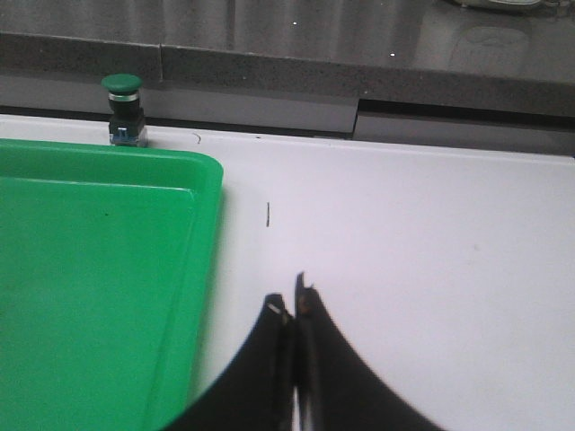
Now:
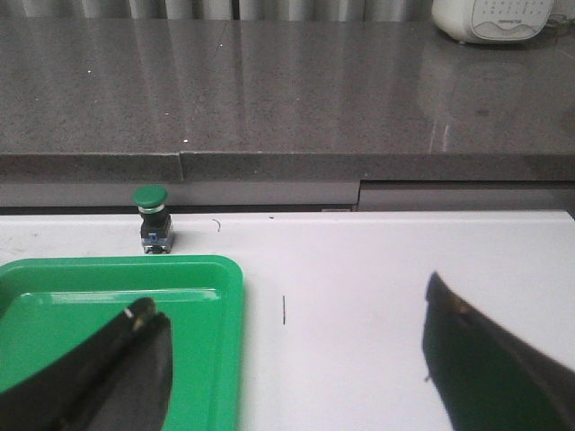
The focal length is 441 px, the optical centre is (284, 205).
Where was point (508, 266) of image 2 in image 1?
[516, 195]
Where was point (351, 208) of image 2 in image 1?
[345, 137]
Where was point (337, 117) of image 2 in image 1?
[336, 39]
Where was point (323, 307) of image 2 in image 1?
[313, 215]
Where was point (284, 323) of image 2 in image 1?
[267, 226]
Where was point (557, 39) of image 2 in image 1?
[557, 14]
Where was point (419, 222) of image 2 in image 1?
[418, 153]
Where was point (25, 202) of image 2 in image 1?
out of view
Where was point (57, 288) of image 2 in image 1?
[4, 173]
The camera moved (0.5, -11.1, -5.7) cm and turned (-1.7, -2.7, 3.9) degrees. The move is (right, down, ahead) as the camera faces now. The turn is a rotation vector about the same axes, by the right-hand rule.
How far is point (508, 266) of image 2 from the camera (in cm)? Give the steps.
In image 1: (516, 195)
Lens distortion: small
Without the rotation = (516, 195) rotated by (1.7, 2.7, -3.9) degrees = (542, 165)
Disparity in y = 165 − 266 = -101 px
Pixels from centre = 165 − 205 = -40 px
Depth = (focal length × move down − pixels from centre × move ahead) ÷ disparity = (441 × (-11.1) − (-40) × (-5.7)) ÷ (-101) = (-4895.1 − 228) ÷ (-101) = -5123.1 ÷ (-101) = 50.7 cm
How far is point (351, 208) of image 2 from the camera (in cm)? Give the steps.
In image 1: (345, 137)
Lens distortion: small
Without the rotation = (345, 137) rotated by (1.7, 2.7, -3.9) degrees = (361, 118)
Disparity in y = 118 − 208 = -90 px
Pixels from centre = 118 − 205 = -87 px
Depth = (focal length × move down − pixels from centre × move ahead) ÷ disparity = (441 × (-11.1) − (-87) × (-5.7)) ÷ (-90) = (-4895.1 − 495.9) ÷ (-90) = -5391 ÷ (-90) = 59.9 cm
